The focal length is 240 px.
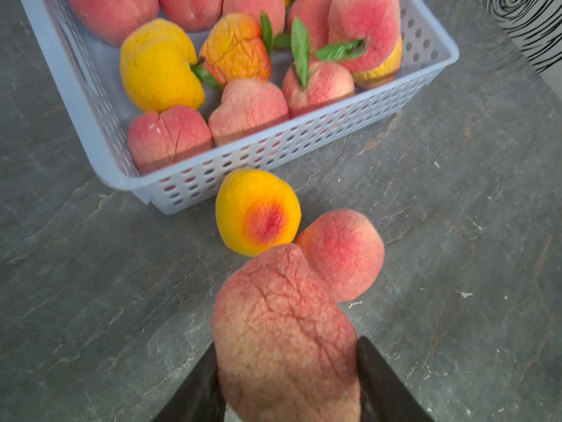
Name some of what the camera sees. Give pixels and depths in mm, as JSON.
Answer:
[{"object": "wrinkled pink peach", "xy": [283, 329], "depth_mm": 75}, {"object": "red blush", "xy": [258, 212], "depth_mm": 169}]

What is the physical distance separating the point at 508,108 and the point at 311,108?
37.5 cm

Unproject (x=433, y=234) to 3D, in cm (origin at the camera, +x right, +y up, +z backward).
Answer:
(17.9, -2.6, -26.9)

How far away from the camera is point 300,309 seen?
79 millimetres

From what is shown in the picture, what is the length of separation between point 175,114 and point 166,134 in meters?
0.018

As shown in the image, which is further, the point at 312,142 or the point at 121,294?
the point at 312,142

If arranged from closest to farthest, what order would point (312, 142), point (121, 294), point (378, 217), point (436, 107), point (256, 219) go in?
1. point (256, 219)
2. point (121, 294)
3. point (312, 142)
4. point (378, 217)
5. point (436, 107)

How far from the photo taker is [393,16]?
196mm

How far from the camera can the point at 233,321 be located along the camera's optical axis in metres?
0.078

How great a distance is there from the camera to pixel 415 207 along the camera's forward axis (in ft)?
0.901

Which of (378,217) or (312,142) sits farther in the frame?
(378,217)

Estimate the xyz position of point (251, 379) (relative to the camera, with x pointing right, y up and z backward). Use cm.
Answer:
(-0.9, -4.9, -7.3)

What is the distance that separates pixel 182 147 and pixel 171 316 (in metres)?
0.127

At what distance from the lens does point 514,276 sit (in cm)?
27.2

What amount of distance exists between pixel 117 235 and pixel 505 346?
401mm

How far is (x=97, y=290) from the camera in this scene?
19.2 cm

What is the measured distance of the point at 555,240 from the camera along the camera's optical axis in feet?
0.992

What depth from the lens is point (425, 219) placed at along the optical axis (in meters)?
0.272
